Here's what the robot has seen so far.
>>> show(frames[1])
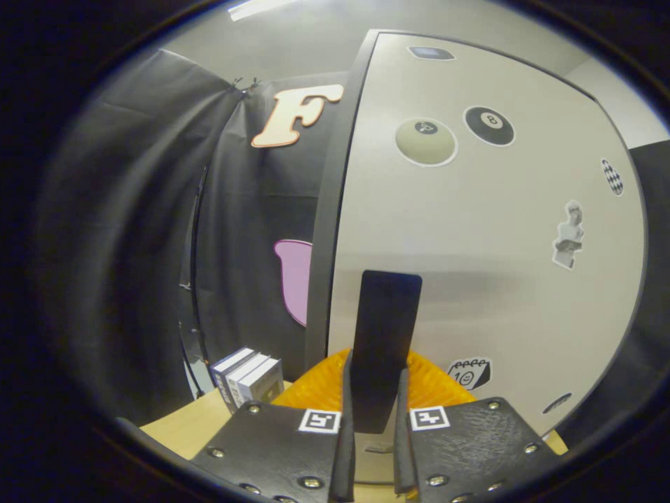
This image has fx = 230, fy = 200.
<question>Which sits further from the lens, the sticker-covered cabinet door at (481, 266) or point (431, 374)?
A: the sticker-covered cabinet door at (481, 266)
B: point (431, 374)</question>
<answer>A</answer>
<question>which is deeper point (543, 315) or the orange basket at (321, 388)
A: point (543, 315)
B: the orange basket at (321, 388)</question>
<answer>A</answer>
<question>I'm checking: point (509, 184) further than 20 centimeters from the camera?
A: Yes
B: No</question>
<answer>B</answer>
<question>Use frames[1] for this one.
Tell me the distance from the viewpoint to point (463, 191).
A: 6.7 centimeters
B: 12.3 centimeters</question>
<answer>B</answer>
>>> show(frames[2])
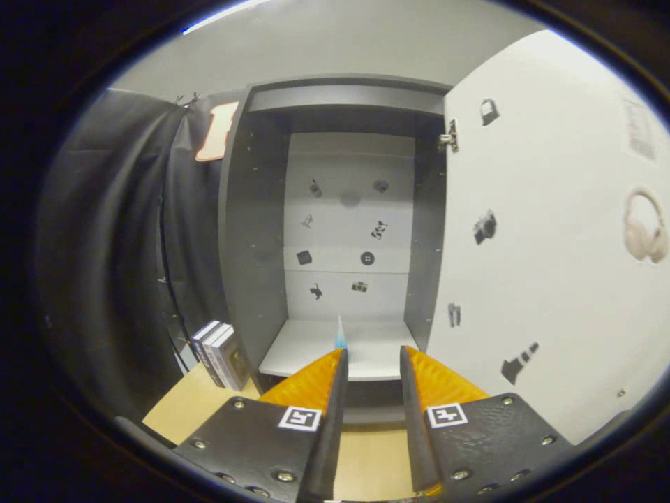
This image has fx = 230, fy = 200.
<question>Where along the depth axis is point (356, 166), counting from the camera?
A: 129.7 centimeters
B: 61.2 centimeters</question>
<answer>B</answer>
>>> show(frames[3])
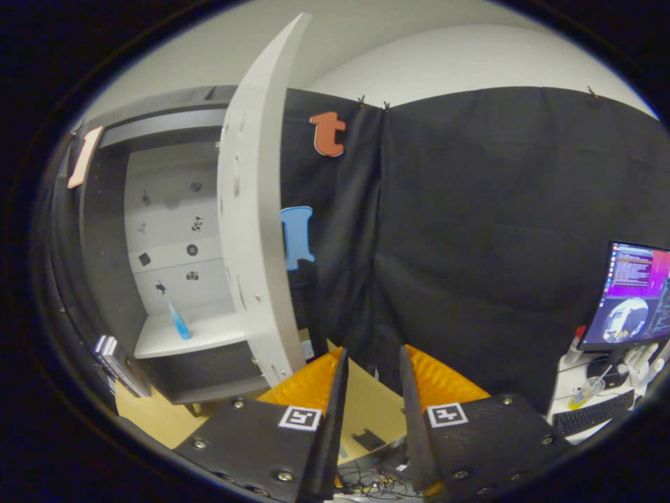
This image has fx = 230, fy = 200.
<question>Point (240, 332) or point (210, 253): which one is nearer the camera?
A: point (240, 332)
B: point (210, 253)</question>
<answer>A</answer>
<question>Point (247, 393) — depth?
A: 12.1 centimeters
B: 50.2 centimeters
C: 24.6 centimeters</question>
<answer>B</answer>
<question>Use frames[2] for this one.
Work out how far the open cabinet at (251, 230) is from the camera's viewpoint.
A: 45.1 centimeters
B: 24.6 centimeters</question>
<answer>A</answer>
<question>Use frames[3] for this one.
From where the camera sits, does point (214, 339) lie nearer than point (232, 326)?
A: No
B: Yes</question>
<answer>B</answer>
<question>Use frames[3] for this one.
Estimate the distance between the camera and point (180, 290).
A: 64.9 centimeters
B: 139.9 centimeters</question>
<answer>A</answer>
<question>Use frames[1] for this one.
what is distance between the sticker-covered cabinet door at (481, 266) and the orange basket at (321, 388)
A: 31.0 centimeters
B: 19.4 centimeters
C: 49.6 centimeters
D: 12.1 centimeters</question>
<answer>D</answer>
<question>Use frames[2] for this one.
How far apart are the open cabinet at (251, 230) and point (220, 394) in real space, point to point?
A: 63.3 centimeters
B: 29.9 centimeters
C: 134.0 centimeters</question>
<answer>A</answer>
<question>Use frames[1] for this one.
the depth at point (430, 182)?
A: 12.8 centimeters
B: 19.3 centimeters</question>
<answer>A</answer>
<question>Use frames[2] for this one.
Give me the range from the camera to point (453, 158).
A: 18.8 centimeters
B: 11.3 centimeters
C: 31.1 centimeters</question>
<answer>C</answer>
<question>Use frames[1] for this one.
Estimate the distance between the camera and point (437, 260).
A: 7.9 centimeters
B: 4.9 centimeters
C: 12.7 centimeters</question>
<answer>C</answer>
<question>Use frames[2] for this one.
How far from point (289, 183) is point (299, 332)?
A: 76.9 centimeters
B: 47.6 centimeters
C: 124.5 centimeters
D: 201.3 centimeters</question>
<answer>B</answer>
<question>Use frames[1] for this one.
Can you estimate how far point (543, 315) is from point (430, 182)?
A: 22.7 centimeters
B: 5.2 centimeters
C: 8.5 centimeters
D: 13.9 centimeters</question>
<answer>D</answer>
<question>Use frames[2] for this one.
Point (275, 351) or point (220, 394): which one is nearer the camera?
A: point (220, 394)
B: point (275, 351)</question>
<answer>B</answer>
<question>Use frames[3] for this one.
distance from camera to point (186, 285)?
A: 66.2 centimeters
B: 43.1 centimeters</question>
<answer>A</answer>
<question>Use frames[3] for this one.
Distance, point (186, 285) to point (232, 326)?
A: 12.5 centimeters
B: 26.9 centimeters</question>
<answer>B</answer>
